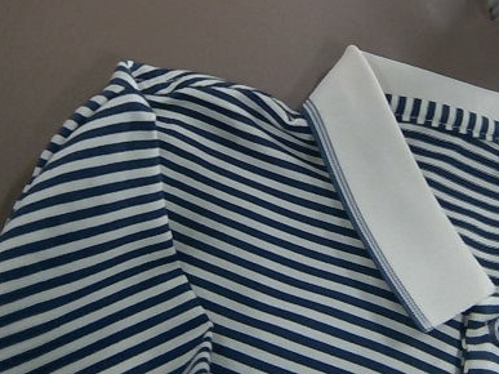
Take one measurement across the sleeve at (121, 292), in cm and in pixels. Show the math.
Real size ≈ 7.7 cm
Opposite edges: (3, 229), (208, 338)
Size in pixels = √((208 - 3)² + (338 - 229)²) = 232 px
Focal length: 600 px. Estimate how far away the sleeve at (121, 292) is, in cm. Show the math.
Distance = focal length · real size / size in pixels = 600 · 7.7 / 232 = 19.9 cm
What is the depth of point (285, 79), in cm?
26.5
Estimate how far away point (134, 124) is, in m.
0.221
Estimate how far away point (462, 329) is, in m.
0.232
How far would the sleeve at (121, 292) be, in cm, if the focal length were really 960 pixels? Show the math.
Distance = focal length · real size / size in pixels = 960 · 7.7 / 232 = 31.9 cm
